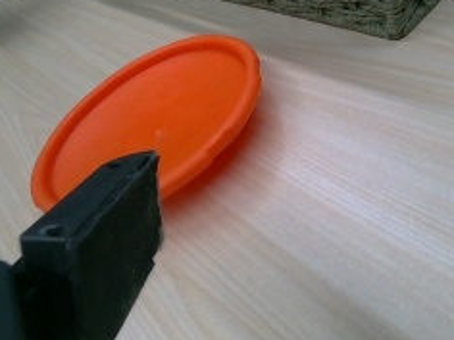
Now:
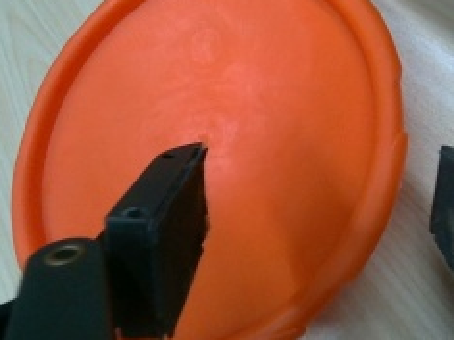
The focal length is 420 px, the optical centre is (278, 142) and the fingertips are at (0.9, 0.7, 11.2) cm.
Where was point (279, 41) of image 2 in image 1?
[210, 80]
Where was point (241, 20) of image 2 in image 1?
[188, 76]
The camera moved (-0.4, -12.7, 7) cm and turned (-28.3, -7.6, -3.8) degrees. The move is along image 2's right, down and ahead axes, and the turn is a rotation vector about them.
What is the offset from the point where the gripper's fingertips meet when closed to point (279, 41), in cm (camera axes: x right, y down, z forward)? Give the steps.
Match in image 1: (210, 80)
Lens distortion: small
With the camera's turn undone = (210, 80) rotated by (28.3, 7.6, 3.8) degrees = (272, -172)
Shift in y = -172 - 41 = -213 px
Pixels from centre = -172 - 142 = -314 px
Depth = (focal length * move down - pixels from centre * move ahead) / shift = (420 * (-12.7) - (-314) * 7) / (-213) = (-5334 - (-2198)) / (-213) = -3136 / (-213) = 14.7 cm
Right of the camera = (x - centre x) * depth / focal length = (279 - 278) * 14.7 / 420 = 0.0 cm
Down from the camera = (y - centre y) * depth / focal length = (41 - 142) * 14.7 / 420 = -3.5 cm
From the fingertips = (right, down, depth) - fingertips = (0.0, -3.5, 14.7) - (0.9, 0.7, 11.2) = (-0.9, -4.2, 3.5) cm
Between the fingers? no
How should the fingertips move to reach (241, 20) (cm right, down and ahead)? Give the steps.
Match in image 1: (188, 76)
Lens distortion: small
With the camera's turn undone = (188, 76) rotated by (28.3, 7.6, 3.8) degrees = (245, -179)
Shift in y = -179 - 20 = -199 px
Pixels from centre = -179 - 142 = -321 px
Depth = (focal length * move down - pixels from centre * move ahead) / shift = (420 * (-12.7) - (-321) * 7) / (-199) = (-5334 - (-2247)) / (-199) = -3087 / (-199) = 15.5 cm
Right of the camera = (x - centre x) * depth / focal length = (241 - 278) * 15.5 / 420 = -1.4 cm
Down from the camera = (y - centre y) * depth / focal length = (20 - 142) * 15.5 / 420 = -4.5 cm
From the fingertips = (right, down, depth) - fingertips = (-1.4, -4.5, 15.5) - (0.9, 0.7, 11.2) = (-2.3, -5.2, 4.3) cm
Between the fingers? no
